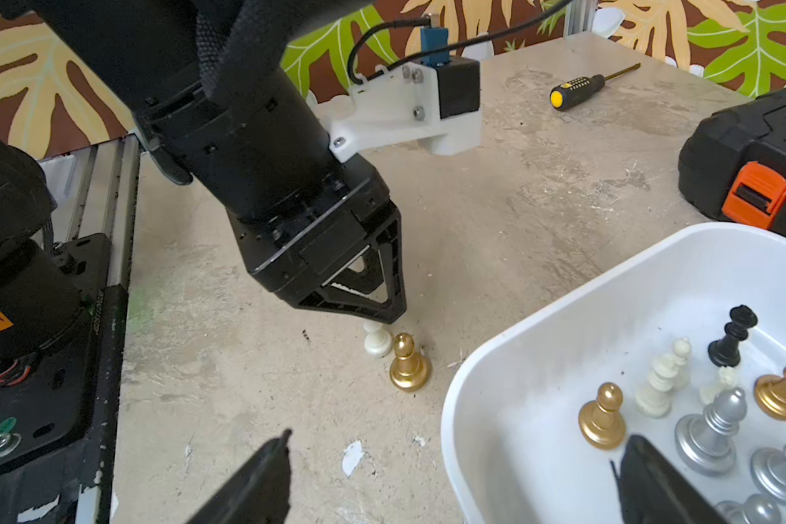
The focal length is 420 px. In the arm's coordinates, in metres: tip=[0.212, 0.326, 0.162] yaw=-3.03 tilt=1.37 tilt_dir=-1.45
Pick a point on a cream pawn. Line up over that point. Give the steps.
Cream pawn: pixel (376, 343)
Where the gripper would land: below the image
Error right in the image: about -0.059 m
Error up in the image: about 0.135 m
Image right, in the arm's axes = (cos(yaw), sin(yaw)) = (cos(-3.03), sin(-3.03)) = (-0.994, -0.111)
Image up, in the arm's axes = (-sin(yaw), cos(yaw)) = (0.111, -0.994)
Move = error right * image right + error up * image up = -0.059 * (-0.994, -0.111) + 0.135 * (0.111, -0.994) = (0.074, -0.128) m
Target = tip + move = (0.212, 0.326) + (0.074, -0.128) = (0.286, 0.198) m
Length of the move = sqrt(0.074^2 + (-0.128)^2) = 0.148 m
Lined up before the move (within 0.02 m)? 0.148 >= 0.02, so no
